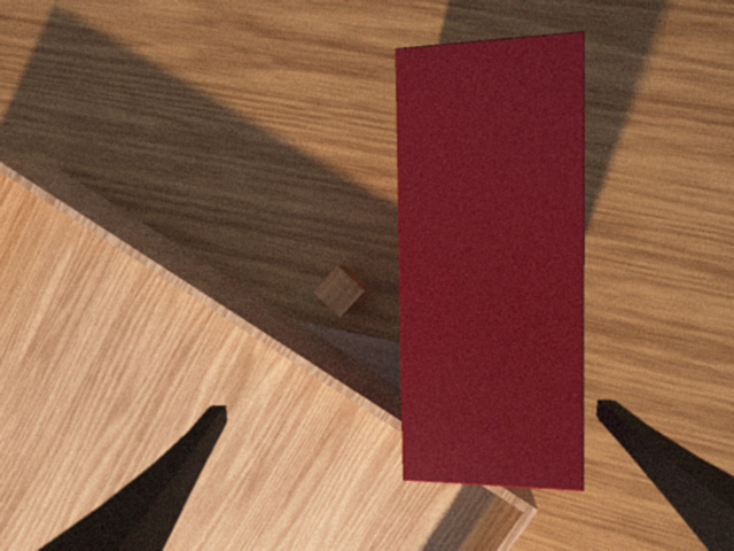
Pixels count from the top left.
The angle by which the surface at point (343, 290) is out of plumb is 90 degrees.
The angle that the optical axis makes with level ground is 80 degrees.
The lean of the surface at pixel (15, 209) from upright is 0 degrees.
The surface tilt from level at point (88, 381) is 0 degrees.
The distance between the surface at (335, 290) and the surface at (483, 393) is 4 inches.
